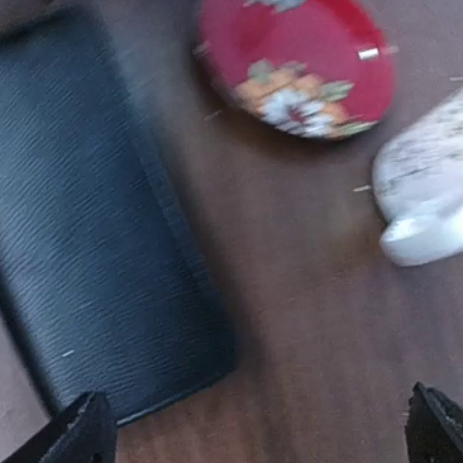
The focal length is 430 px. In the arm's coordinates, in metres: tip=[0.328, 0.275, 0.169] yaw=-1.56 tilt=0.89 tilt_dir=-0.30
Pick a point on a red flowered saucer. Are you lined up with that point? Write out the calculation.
Red flowered saucer: pixel (291, 48)
Where the gripper would land if lowered vertically: (175, 392)
Offset right in the picture ≈ 0.079 m
Offset up in the picture ≈ 0.246 m
Picture right, in the arm's axes = (cos(yaw), sin(yaw)) = (cos(-1.56), sin(-1.56)) = (0.011, -1.000)
Picture up, in the arm's axes = (-sin(yaw), cos(yaw)) = (1.000, 0.011)
Move = offset right * picture right + offset up * picture up = 0.079 * (0.011, -1.000) + 0.246 * (1.000, 0.011) = (0.247, -0.076) m
Goal = tip + move = (0.328, 0.275) + (0.247, -0.076) = (0.575, 0.199) m
Distance to move = sqrt(0.247^2 + (-0.076)^2) = 0.258 m
Lined up (within 0.02 m)? 0.258 >= 0.02, so no
